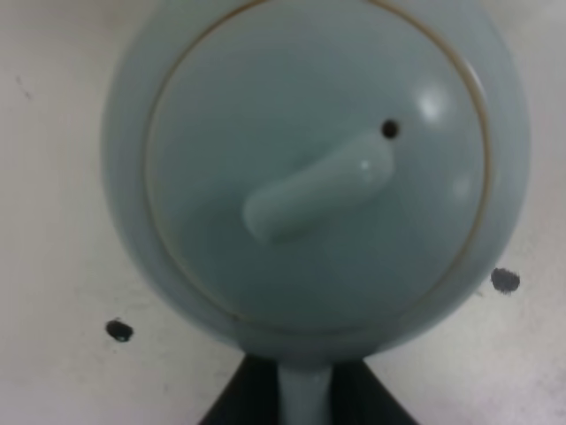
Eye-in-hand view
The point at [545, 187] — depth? About 0.192 m.
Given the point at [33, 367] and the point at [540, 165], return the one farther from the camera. The point at [33, 367].
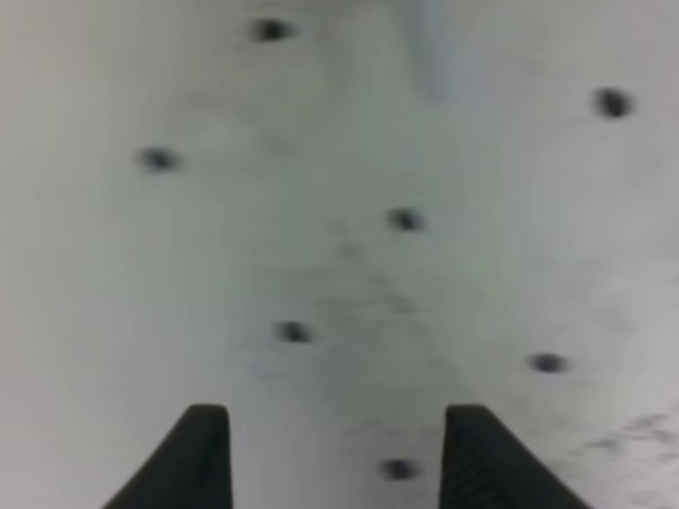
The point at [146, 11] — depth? About 0.297 m.
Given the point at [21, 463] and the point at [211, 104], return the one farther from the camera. The point at [21, 463].
